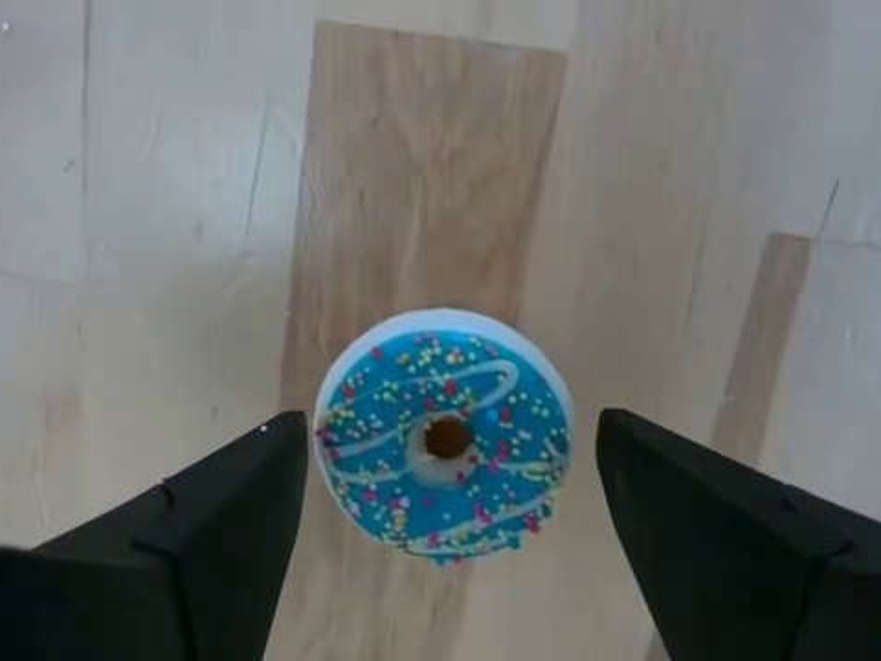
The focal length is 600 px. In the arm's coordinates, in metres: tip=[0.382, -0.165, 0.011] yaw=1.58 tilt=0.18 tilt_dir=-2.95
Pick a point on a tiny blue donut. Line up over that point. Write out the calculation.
Tiny blue donut: pixel (445, 410)
Going straight down, the gripper lands at: (457, 440)
Error right in the image ≈ -0.003 m
Error up in the image ≈ 0.008 m
Image right, in the arm's axes = (cos(yaw), sin(yaw)) = (cos(1.58), sin(1.58)) = (-0.009, 1.000)
Image up, in the arm's axes = (-sin(yaw), cos(yaw)) = (-1.000, -0.009)
Move = error right × image right + error up × image up = -0.003 × (-0.009, 1.000) + 0.008 × (-1.000, -0.009) = (-0.008, -0.003) m
Goal = tip + move = (0.382, -0.165) + (-0.008, -0.003) = (0.374, -0.168) m
Length of the move = √((-0.008)² + (-0.003)²) = 0.009 m
Lined up before moving (within 0.02 m)? 0.009 < 0.02, so yes
